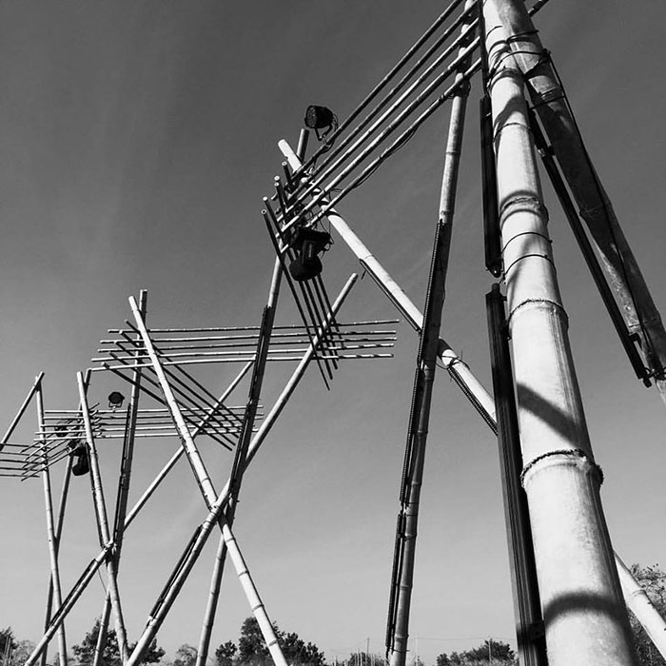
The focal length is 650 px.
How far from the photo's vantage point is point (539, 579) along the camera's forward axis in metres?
1.91

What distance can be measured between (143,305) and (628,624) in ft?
28.0

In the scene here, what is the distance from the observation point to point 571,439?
206 cm

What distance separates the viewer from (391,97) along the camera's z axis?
213 inches

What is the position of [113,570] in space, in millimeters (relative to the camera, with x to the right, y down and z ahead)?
(-3160, 3421, 9359)

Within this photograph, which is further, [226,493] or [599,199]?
[226,493]

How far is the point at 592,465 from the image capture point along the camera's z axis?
2.03 meters

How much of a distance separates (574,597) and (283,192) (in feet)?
17.8

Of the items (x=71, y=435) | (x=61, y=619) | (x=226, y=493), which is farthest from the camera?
(x=71, y=435)

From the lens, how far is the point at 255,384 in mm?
7215

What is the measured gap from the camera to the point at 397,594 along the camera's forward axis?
158 inches

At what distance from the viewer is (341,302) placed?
825 centimetres

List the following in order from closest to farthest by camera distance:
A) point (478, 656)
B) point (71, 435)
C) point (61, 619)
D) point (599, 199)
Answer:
point (599, 199) → point (61, 619) → point (71, 435) → point (478, 656)

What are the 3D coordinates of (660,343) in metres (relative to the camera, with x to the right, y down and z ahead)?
(1.70, 0.06, 3.38)

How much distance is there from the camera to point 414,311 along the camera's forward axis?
4.98 meters

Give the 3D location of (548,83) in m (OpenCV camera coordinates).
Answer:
(1.08, -1.25, 3.24)

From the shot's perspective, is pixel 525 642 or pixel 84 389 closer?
pixel 525 642

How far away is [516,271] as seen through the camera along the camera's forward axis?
8.14 ft

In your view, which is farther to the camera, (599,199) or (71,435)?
(71,435)

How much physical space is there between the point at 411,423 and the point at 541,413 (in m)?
2.15

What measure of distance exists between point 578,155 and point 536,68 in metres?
0.54

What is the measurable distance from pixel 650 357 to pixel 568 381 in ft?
4.89

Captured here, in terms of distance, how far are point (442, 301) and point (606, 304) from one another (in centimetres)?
114
